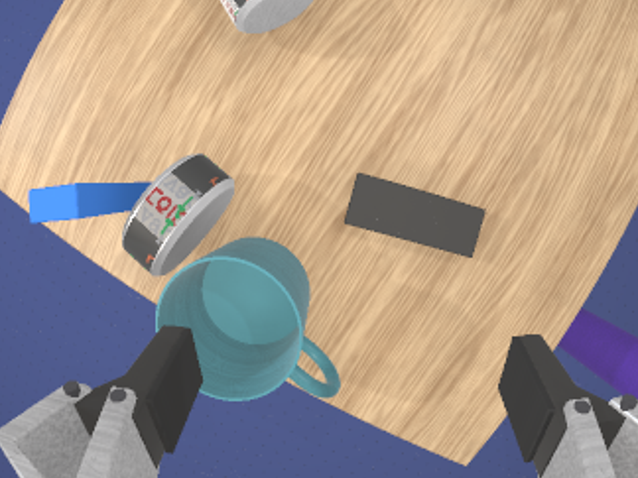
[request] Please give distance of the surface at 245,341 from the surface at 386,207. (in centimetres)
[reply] 15
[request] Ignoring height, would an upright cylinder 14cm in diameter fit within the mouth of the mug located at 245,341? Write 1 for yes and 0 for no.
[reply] 0
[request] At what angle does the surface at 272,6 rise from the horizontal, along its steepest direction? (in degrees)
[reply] 90
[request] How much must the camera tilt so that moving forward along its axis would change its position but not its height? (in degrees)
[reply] 83
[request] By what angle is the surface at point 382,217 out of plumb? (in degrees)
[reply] 90
